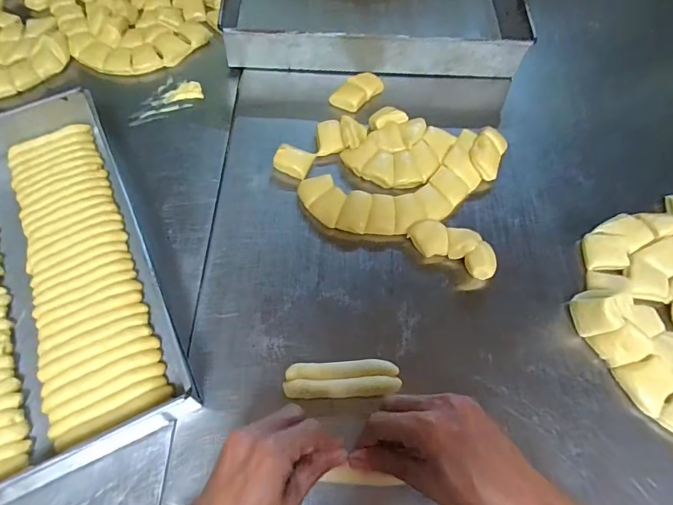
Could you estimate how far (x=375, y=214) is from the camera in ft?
1.596

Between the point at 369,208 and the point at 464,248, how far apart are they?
4.27 inches

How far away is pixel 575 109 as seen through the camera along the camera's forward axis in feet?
1.956

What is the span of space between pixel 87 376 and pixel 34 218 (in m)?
0.208

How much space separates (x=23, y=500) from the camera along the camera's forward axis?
0.347 meters

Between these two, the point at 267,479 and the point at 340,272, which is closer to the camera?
the point at 267,479

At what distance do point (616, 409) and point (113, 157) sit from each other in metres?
0.597

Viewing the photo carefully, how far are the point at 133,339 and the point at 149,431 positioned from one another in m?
0.085

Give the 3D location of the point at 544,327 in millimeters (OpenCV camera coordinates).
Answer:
(204, 75, 447)

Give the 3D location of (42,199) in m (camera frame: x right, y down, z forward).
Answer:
(-0.342, -0.062, 0.473)

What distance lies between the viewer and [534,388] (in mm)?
419

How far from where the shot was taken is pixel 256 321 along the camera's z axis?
1.391 feet

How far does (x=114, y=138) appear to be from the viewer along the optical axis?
54.1 centimetres

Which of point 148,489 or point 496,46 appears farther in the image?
point 496,46

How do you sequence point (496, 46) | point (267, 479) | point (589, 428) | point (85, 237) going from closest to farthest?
point (267, 479) < point (589, 428) < point (85, 237) < point (496, 46)

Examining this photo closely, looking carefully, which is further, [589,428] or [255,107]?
[255,107]

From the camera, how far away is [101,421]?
36.4cm

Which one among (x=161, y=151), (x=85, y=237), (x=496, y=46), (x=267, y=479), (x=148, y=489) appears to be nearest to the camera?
(x=267, y=479)

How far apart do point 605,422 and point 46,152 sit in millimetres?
667

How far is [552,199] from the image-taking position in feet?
1.730

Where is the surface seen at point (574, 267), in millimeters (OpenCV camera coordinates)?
(252, 16, 485)

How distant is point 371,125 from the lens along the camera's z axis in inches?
21.66

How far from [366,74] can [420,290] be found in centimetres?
31.1
